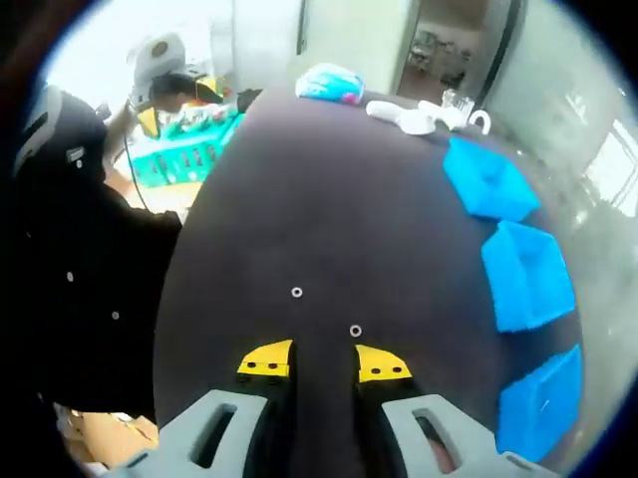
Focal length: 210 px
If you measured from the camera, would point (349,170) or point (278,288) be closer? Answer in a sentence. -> Between point (278,288) and point (349,170), the nearer to the camera turns out to be point (278,288).
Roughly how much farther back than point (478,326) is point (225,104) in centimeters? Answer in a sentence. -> Depth-wise, point (225,104) exceeds point (478,326) by 92.5 cm.
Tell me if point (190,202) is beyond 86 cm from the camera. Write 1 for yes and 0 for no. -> 1
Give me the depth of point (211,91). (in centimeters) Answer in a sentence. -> Along the camera's viewing axis, point (211,91) is 15.4 cm out.
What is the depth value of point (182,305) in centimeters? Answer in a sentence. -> Measured from the camera, point (182,305) is 15.1 cm away.
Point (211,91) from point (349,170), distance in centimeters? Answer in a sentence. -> The distance of point (211,91) from point (349,170) is about 19.5 cm.
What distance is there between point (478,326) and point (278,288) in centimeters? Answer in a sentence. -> A string stretched from point (478,326) to point (278,288) would measure 20.1 cm.
